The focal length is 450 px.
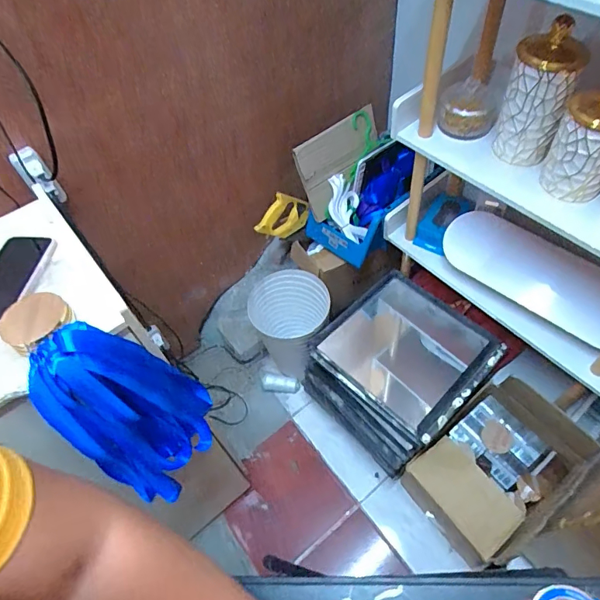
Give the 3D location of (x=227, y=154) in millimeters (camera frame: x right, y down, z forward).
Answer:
(-198, -406, 1228)

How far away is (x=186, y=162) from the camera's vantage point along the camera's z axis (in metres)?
1.170

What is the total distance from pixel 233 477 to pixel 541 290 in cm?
87.2

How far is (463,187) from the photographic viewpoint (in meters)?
1.094

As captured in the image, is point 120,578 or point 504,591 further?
point 504,591

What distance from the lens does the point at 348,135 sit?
1.208 meters

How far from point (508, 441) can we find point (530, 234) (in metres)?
0.519

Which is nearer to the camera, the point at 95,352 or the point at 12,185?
the point at 95,352

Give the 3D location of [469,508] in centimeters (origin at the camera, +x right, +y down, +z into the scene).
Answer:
(38.5, 46.9, 100.7)

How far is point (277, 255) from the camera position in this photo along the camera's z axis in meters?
1.451

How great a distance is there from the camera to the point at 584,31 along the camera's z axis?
805mm

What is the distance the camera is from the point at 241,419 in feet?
4.516

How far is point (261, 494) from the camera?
1294 millimetres

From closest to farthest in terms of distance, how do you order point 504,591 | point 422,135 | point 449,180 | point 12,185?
point 504,591, point 12,185, point 422,135, point 449,180

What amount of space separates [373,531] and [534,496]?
1.351ft

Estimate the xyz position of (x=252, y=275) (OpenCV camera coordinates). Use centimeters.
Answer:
(-15.3, -8.1, 146.3)

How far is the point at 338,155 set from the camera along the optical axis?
3.936 ft

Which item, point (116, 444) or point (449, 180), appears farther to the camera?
point (449, 180)

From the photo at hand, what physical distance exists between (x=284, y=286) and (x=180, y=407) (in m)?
0.576

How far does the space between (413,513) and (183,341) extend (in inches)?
33.56

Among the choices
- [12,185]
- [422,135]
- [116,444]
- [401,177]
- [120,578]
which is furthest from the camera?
[401,177]

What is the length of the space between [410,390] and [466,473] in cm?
59.3

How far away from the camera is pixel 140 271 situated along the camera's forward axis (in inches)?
53.03
